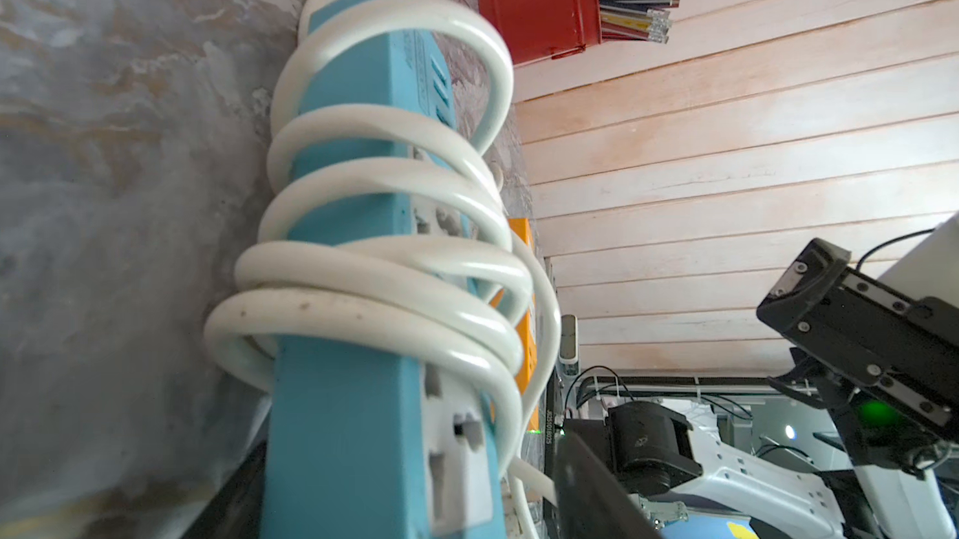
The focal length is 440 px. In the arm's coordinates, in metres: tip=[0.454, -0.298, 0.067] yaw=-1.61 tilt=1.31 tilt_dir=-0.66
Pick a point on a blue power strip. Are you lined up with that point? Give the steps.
Blue power strip: pixel (317, 503)
Spot straight below the gripper: (249, 452)
Offset right in the image ≈ -0.033 m (as if seen from straight overhead; perspective puts the point's pixel right of the landing spot)
Offset up in the image ≈ -0.004 m
Image right, in the arm's axes = (cos(yaw), sin(yaw)) = (cos(-1.61), sin(-1.61)) = (-0.039, -0.999)
Image up, in the arm's axes = (-sin(yaw), cos(yaw)) = (0.999, -0.039)
Move = offset right × image right + offset up × image up = -0.033 × (-0.039, -0.999) + (-0.004) × (0.999, -0.039) = (-0.003, 0.033) m
New position = tip + move = (0.454, -0.298) + (-0.003, 0.033) = (0.451, -0.265) m
Length of the move = √((-0.003)² + 0.033²) = 0.033 m
Lined up (within 0.02 m)? 0.033 ≥ 0.02, so no
